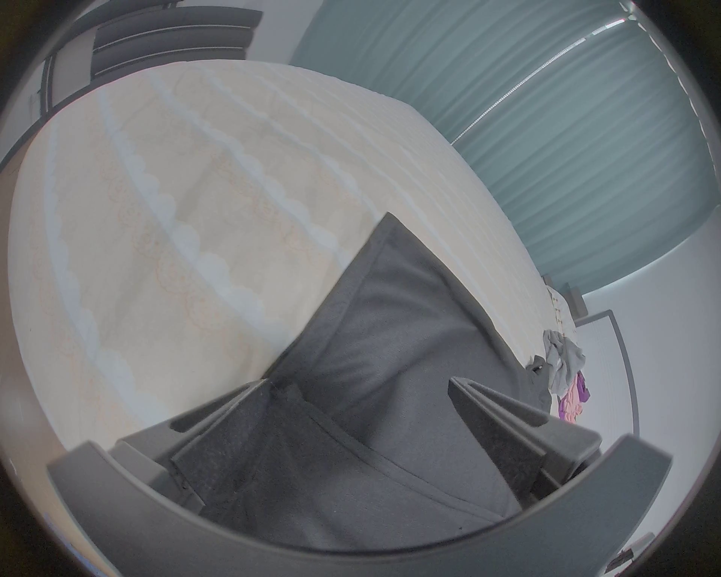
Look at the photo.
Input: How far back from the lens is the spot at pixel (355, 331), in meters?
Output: 0.125
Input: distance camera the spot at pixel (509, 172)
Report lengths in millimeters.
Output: 1010
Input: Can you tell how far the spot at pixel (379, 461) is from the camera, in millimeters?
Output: 95
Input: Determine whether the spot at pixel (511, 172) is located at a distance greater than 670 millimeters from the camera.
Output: Yes.
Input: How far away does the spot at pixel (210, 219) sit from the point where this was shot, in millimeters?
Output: 103
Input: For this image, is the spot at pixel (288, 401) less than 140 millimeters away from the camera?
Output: Yes.
